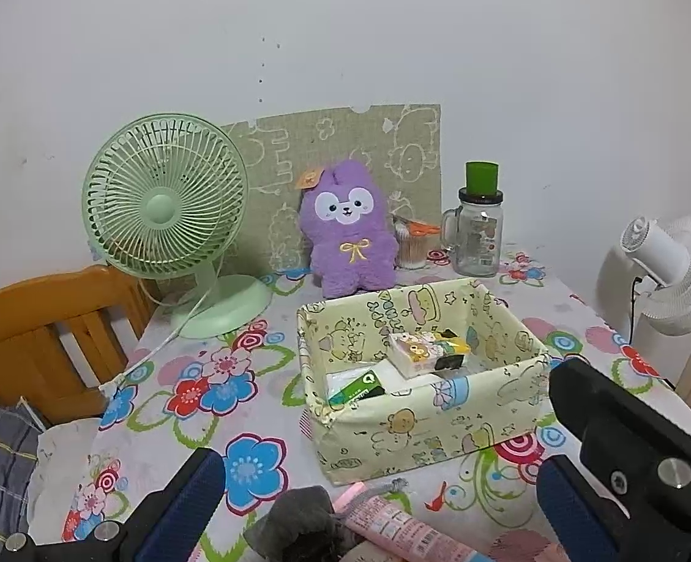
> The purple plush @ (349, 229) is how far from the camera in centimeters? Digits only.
57.1
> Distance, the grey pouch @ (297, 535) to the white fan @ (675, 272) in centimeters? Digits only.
85.2
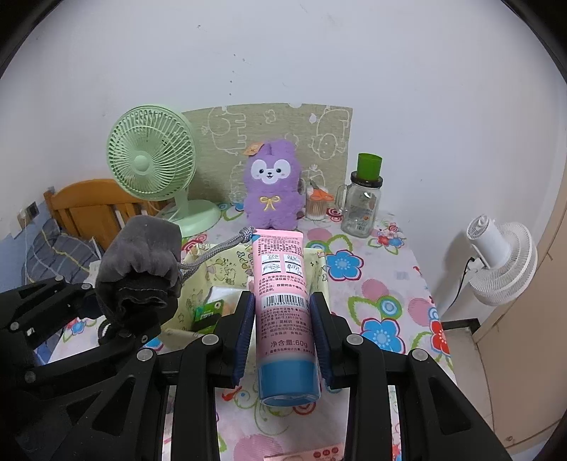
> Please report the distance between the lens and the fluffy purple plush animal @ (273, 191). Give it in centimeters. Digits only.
47.5
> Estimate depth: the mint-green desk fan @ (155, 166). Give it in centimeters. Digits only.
35.1
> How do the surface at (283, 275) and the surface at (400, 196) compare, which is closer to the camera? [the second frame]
surface at (283, 275)
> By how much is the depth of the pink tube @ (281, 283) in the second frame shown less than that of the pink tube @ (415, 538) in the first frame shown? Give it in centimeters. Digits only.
9.4
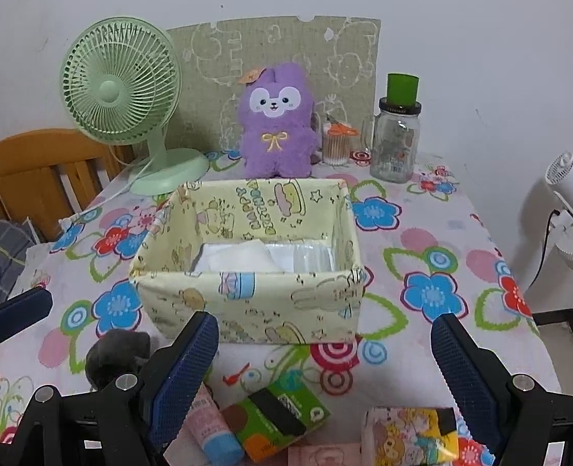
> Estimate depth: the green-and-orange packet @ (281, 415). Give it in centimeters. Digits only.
21.5
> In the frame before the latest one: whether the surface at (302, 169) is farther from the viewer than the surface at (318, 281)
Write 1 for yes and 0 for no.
1
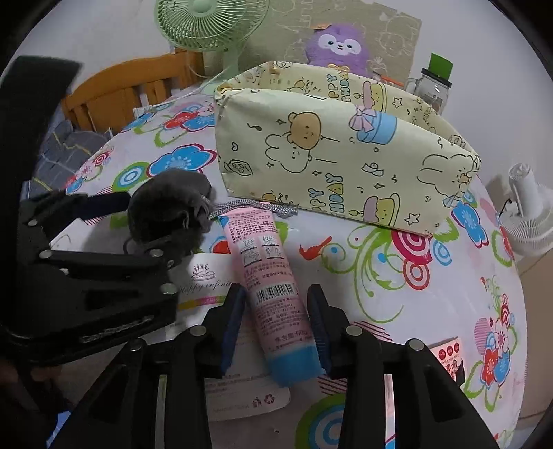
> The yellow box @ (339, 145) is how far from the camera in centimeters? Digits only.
11.4
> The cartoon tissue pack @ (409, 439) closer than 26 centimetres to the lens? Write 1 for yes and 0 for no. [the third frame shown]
1
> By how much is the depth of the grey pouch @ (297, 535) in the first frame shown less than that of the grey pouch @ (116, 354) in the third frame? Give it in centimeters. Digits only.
3.2
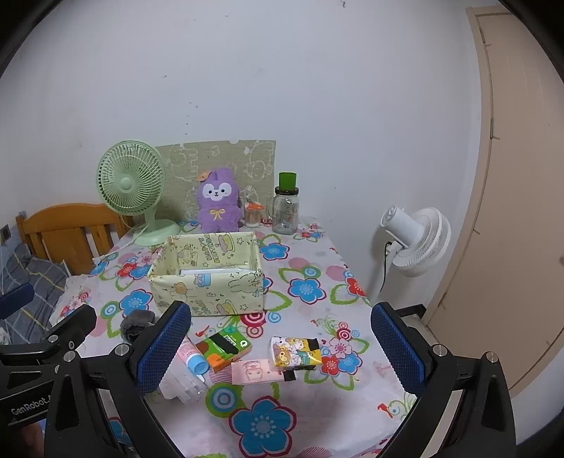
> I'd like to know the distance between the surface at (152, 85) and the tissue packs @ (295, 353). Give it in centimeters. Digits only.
86.8
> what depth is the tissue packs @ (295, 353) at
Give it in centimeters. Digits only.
28.4
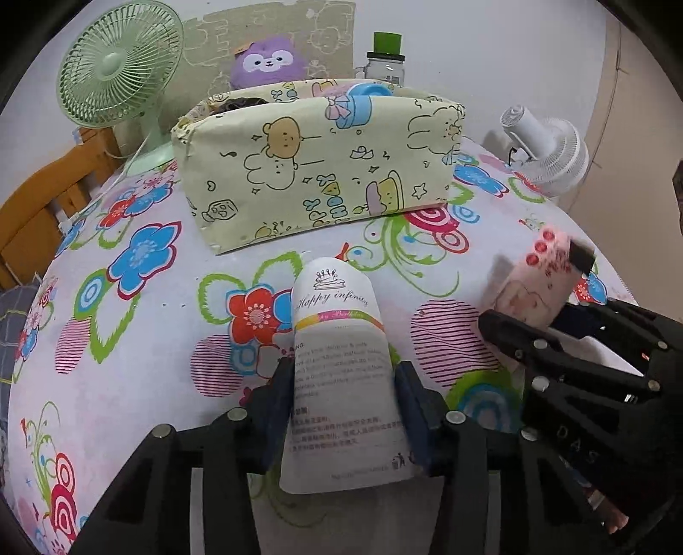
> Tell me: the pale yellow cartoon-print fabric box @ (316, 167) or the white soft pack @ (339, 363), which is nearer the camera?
white soft pack
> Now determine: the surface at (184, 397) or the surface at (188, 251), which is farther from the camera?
surface at (188, 251)
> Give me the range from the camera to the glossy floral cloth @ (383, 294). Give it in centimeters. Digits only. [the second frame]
35.7
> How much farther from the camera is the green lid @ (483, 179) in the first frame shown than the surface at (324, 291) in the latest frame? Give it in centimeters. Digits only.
41.9
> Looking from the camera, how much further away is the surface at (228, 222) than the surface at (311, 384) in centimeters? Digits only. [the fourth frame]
5.0
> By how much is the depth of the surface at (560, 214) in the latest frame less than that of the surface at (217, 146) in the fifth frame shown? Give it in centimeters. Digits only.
41.2
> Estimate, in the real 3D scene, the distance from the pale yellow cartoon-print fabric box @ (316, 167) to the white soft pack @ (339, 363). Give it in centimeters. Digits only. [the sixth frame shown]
11.3
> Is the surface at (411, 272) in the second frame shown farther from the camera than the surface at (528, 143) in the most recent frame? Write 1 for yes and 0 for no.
0
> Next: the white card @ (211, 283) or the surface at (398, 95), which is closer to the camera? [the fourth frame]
white card @ (211, 283)
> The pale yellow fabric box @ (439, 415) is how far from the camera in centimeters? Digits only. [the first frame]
25.6
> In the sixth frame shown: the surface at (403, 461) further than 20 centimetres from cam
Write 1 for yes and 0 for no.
0
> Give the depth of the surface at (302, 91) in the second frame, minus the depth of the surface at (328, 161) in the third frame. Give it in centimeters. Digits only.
-16.5
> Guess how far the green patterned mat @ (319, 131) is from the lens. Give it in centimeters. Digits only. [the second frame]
48.9
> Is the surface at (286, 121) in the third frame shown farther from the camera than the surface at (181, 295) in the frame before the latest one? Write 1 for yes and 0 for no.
1
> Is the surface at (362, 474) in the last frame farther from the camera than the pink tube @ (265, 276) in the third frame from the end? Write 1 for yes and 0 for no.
0
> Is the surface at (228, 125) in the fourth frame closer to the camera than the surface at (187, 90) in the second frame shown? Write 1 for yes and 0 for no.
1
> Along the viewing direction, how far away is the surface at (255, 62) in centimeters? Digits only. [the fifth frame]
53.2
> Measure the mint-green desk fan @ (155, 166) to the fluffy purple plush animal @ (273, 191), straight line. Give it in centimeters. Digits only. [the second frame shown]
25.7
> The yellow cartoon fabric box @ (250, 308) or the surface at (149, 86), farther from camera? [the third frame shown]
surface at (149, 86)
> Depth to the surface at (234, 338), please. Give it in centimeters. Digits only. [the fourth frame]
8.4
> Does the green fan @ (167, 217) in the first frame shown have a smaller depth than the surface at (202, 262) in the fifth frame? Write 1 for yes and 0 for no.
1
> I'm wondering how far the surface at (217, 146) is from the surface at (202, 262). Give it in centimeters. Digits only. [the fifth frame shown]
41.3
